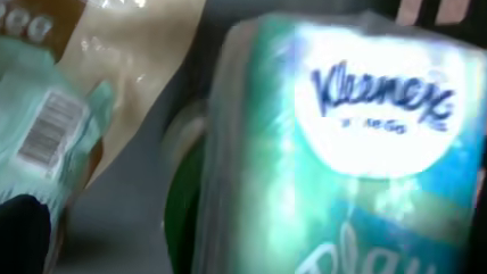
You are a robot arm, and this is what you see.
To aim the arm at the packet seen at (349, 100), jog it 2 cm to the right and 4 cm up.
